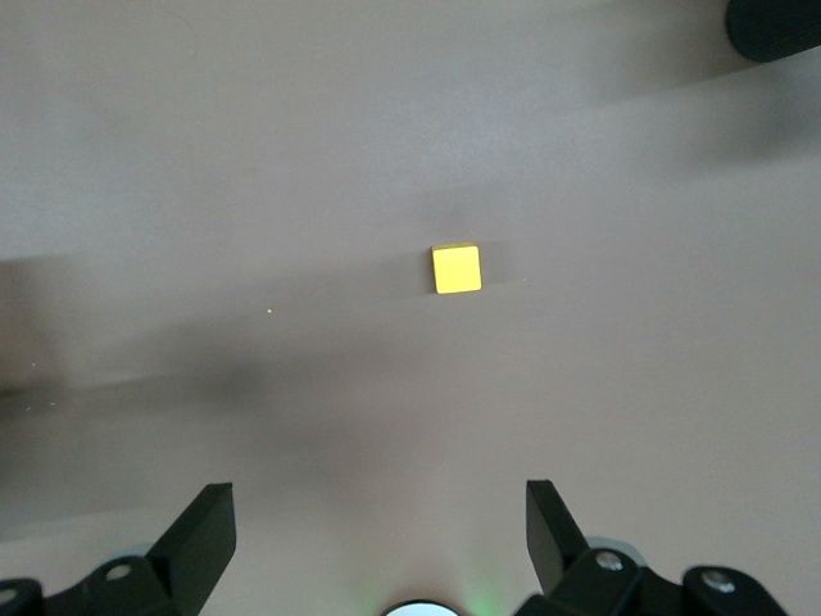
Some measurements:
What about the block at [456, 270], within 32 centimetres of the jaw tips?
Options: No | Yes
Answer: No
